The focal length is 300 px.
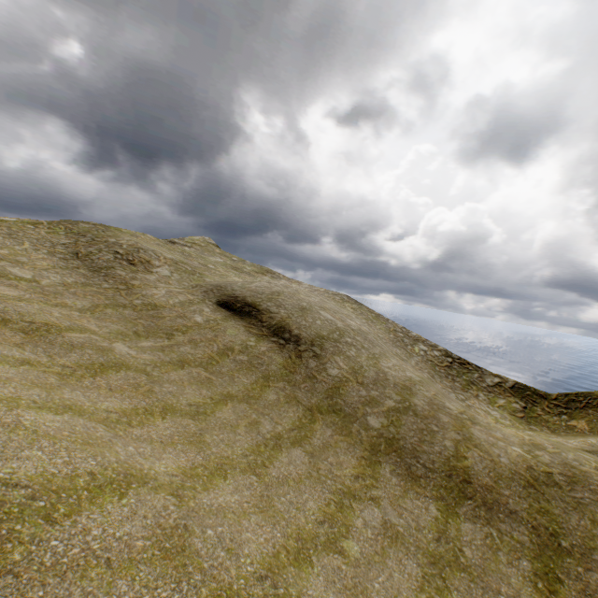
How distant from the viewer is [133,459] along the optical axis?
23.7 feet

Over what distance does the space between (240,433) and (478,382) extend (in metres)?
31.5

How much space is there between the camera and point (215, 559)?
19.1 ft

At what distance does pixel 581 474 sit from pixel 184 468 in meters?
17.3

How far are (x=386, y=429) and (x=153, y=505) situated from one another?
1094 centimetres

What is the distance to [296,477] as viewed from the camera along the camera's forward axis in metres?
10.2

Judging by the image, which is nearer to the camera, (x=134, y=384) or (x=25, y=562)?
(x=25, y=562)

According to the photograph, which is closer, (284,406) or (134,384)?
(134,384)

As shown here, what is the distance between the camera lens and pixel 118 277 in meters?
21.0

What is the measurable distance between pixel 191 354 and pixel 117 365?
406cm

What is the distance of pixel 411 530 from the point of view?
388 inches

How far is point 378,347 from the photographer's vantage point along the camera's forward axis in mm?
25344

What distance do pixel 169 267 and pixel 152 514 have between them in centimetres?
2404

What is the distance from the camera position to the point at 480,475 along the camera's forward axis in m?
12.6

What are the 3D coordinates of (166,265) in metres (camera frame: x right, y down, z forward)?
(-11.98, -3.01, 27.09)

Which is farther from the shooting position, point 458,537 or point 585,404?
point 585,404

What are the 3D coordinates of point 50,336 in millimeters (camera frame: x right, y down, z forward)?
(-9587, 1462, 11555)

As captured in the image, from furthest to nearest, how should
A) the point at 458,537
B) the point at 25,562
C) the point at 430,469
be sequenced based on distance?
the point at 430,469 > the point at 458,537 > the point at 25,562

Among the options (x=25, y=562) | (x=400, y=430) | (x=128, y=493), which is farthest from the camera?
(x=400, y=430)

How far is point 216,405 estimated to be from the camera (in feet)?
40.5

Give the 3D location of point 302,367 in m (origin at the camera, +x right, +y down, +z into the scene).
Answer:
(0.19, 3.95, 17.20)

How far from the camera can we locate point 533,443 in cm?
1563

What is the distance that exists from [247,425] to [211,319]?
31.6ft
